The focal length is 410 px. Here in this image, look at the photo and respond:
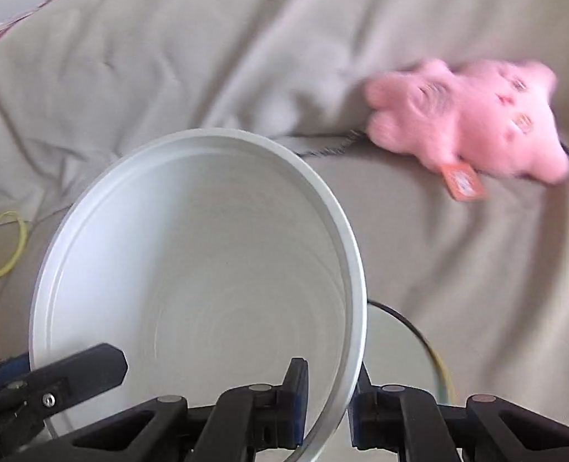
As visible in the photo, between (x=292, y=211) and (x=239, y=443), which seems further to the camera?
(x=292, y=211)

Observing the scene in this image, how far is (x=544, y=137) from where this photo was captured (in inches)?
15.49

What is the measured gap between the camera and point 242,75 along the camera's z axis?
1.605 ft

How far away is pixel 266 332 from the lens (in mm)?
152

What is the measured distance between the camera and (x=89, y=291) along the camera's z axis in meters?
0.157

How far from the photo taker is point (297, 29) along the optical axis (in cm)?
45.3

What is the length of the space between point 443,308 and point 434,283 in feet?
0.091

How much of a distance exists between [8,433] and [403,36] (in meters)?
0.519

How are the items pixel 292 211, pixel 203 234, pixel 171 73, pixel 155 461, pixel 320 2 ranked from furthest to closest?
pixel 171 73
pixel 320 2
pixel 203 234
pixel 292 211
pixel 155 461

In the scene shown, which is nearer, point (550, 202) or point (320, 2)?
point (550, 202)

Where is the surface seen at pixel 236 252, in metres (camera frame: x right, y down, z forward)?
(-0.018, 0.008, 0.155)

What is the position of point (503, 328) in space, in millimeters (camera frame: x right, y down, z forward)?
(186, 81, 311)

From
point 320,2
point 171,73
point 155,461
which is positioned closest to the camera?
point 155,461

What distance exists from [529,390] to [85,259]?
1.050 ft

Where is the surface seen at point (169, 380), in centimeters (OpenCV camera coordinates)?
(-4.9, 6.1, 15.9)

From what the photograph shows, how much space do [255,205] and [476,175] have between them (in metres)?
0.368

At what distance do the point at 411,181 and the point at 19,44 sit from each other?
575 mm

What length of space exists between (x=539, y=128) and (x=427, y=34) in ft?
0.578

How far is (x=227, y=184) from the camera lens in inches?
5.72

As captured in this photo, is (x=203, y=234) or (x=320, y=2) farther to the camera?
(x=320, y=2)

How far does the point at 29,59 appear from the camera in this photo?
0.481 metres

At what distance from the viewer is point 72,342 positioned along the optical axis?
149 millimetres

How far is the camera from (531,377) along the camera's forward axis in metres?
0.276
